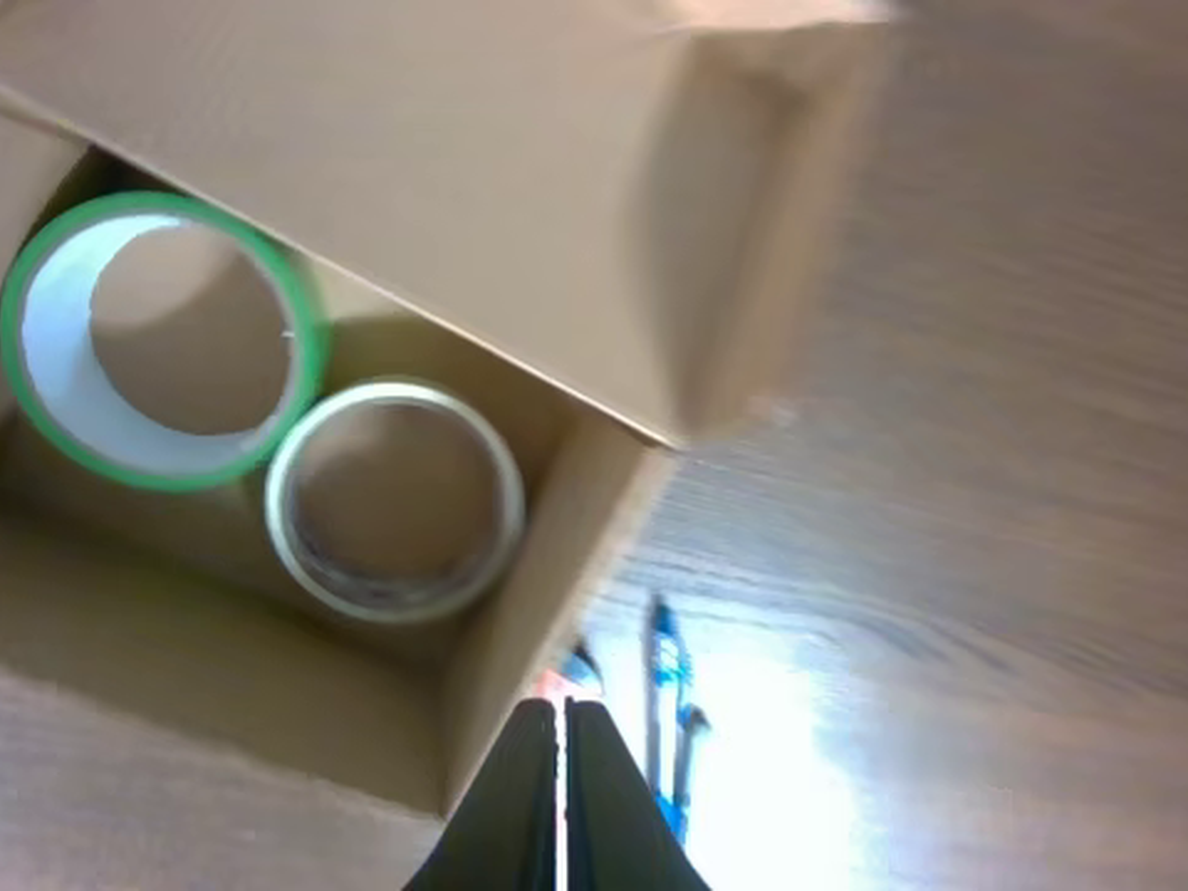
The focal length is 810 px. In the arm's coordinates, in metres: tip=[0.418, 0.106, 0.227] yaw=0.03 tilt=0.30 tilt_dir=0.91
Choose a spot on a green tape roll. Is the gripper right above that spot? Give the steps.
Green tape roll: at (152, 456)
Where the gripper would land: (456, 422)
Error right in the picture ≈ -0.105 m
Error up in the picture ≈ -0.007 m
Picture right, in the arm's axes = (cos(yaw), sin(yaw)) = (cos(0.03), sin(0.03)) = (1.000, 0.030)
Picture up, in the arm's axes = (-sin(yaw), cos(yaw)) = (-0.030, 1.000)
Move = error right × picture right + error up × picture up = -0.105 × (1.000, 0.030) + (-0.007) × (-0.030, 1.000) = (-0.105, -0.010) m
Goal = tip + move = (0.418, 0.106) + (-0.105, -0.010) = (0.313, 0.096) m
Length of the move = √((-0.105)² + (-0.010)²) = 0.105 m
Lined up (within 0.02 m)? 0.105 ≥ 0.02, so no
